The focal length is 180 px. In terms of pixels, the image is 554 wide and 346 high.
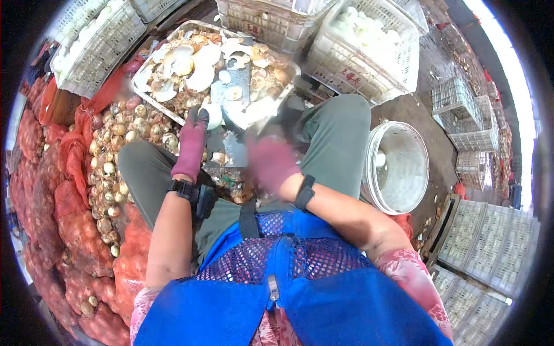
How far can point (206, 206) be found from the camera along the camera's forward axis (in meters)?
0.357

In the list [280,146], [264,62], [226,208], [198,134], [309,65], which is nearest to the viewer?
[198,134]

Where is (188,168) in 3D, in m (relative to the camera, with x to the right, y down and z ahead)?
(-0.166, -0.015, 0.316)

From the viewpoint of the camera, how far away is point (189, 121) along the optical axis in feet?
1.158

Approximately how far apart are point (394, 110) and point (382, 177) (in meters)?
0.462

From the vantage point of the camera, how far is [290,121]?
730 millimetres

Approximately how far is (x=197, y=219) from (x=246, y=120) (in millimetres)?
268

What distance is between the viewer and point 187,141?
0.322 meters

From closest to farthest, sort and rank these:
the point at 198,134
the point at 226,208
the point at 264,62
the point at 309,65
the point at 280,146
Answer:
the point at 198,134, the point at 226,208, the point at 264,62, the point at 309,65, the point at 280,146

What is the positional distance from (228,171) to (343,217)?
22.26 inches

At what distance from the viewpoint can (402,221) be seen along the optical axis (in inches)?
30.32

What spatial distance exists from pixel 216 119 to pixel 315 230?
0.354 m

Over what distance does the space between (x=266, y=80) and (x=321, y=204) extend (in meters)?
0.363

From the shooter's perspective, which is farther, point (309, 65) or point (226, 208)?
point (309, 65)

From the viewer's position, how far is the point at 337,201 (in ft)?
0.966

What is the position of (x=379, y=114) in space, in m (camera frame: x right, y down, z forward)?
(0.579, -0.342, 0.813)

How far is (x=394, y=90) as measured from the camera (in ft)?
1.369

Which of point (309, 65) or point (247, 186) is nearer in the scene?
point (309, 65)

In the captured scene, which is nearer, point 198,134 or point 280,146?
point 198,134

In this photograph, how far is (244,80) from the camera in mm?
435

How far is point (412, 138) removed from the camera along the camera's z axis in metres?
0.496

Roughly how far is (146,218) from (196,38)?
546mm

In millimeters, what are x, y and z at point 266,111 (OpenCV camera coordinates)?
(-21, -177, 458)
